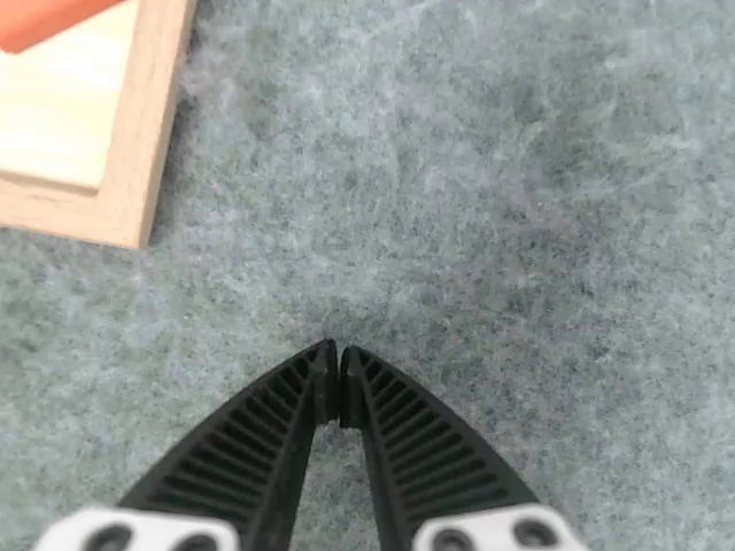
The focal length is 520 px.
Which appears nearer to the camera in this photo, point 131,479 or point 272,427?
point 272,427

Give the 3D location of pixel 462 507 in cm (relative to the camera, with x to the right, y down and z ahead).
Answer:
(1.5, 3.6, 8.0)

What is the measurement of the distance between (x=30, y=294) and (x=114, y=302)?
0.063ft

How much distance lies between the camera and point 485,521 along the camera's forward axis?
0.240 feet

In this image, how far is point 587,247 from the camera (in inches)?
5.93

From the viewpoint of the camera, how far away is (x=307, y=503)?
0.135m

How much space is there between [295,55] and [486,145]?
2.25 inches

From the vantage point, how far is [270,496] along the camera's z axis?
82 millimetres

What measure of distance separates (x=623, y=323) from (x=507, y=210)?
1.89 inches

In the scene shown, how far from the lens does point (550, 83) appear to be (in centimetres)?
15.0

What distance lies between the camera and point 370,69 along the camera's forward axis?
0.141 m

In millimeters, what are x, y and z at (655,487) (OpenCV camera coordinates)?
(86, 63, 153)

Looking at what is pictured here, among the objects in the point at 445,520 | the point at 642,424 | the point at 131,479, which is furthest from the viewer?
the point at 642,424

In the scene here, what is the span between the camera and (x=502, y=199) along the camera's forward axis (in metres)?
0.146

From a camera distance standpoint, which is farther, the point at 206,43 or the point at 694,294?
the point at 694,294

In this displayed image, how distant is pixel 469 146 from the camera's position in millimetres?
145

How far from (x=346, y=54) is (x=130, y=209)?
0.225 feet

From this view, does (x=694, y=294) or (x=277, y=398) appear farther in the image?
(x=694, y=294)

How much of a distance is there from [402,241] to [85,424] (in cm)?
9.1

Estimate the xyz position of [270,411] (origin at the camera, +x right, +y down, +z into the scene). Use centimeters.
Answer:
(-1.8, 2.8, 10.3)

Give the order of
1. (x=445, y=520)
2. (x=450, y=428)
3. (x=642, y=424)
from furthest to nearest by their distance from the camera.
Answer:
(x=642, y=424) → (x=450, y=428) → (x=445, y=520)

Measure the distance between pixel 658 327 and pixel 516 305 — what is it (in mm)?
45

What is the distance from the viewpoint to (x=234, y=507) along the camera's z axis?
3.17 inches
